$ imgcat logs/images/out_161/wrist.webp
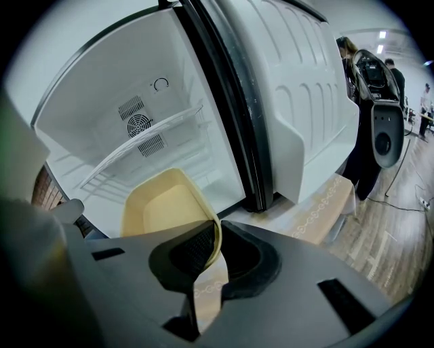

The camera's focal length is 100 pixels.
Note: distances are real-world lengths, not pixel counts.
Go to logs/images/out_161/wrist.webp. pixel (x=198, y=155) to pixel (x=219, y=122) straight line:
9.3 in.
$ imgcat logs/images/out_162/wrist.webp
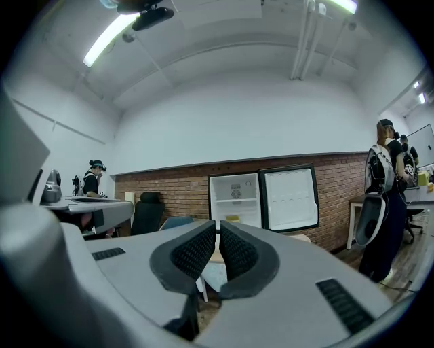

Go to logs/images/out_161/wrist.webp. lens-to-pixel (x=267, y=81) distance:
3.9 in.
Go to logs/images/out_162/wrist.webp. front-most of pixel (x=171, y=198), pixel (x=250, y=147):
Pixel (x=250, y=147).
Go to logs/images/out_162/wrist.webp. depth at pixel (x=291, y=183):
25.3 in.
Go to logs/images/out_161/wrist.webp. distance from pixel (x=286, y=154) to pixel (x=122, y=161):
18.6 in.
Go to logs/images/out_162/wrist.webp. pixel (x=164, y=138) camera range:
54.2 in.
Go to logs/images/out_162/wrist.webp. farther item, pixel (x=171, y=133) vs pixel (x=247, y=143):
Pixel (x=171, y=133).
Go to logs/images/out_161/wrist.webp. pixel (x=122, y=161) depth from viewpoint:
11.6 in.
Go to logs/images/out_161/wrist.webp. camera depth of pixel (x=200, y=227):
3.5 in.
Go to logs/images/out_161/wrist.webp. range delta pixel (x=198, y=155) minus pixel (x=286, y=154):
9.9 in.
